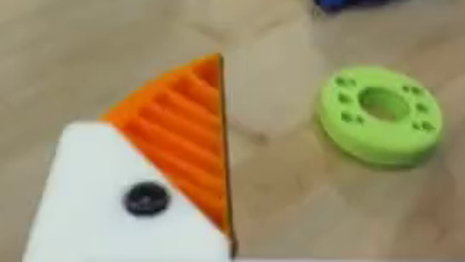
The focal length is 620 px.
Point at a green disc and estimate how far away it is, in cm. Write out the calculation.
Pixel: (380, 118)
Edges: (319, 96), (438, 136)
Span in pixels = sqrt((438 - 319)^2 + (136 - 96)^2) = 126 px
True span ≈ 8.6 cm
Depth = focal length * true span / span in pixels = 620 * 8.6 / 126 = 42.3 cm
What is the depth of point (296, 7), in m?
0.575
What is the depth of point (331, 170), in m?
0.418
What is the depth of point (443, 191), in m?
0.417
